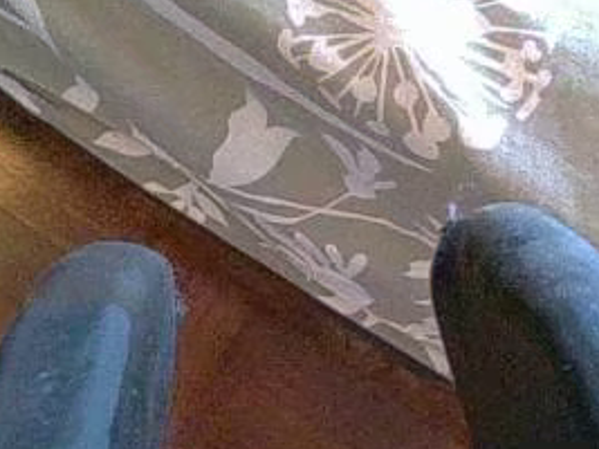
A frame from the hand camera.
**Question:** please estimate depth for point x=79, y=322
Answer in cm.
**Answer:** 7.2 cm.

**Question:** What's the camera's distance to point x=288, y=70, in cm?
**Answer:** 31.3 cm.

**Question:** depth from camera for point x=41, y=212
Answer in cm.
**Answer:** 68.0 cm.

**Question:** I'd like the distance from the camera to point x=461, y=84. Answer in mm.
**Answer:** 275 mm.

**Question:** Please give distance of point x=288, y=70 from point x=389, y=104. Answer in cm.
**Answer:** 4.1 cm.

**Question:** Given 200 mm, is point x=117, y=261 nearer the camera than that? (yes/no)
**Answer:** Yes.

